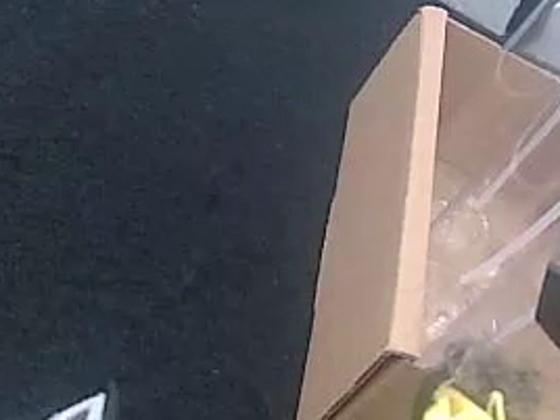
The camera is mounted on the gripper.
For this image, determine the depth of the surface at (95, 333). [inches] Approximately 8.9 inches.
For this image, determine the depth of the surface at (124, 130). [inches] Approximately 10.7 inches.
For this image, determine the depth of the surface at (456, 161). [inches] Approximately 12.7 inches.
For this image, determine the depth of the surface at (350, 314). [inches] Approximately 9.2 inches.
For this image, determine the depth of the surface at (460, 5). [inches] Approximately 23.3 inches.
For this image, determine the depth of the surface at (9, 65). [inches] Approximately 10.5 inches.
